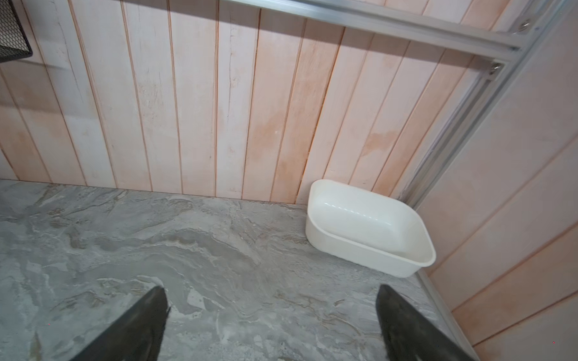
How far does the storage box located at (360, 252) lie from the point of view of this shot, in cm?
Answer:
42.9 cm.
How far back from the lens is the spot at pixel (335, 39), in cm?
Answer:
36.4 cm.
what is distance between the storage box located at (360, 252) and the spot at pixel (329, 286)
(in cm)
Answer:
8.5 cm.
How much more depth does the spot at pixel (397, 265) have than the spot at pixel (435, 329), in cm?
Answer:
35.8 cm.
dist the spot at pixel (335, 39) to the spot at pixel (397, 265), in cm?
Answer:
39.9 cm.
the camera and the spot at pixel (235, 212) more than 40 cm apart? (yes/no)
Answer:
Yes.
Range to the spot at pixel (25, 182), in cm?
Answer:
41.7 cm.
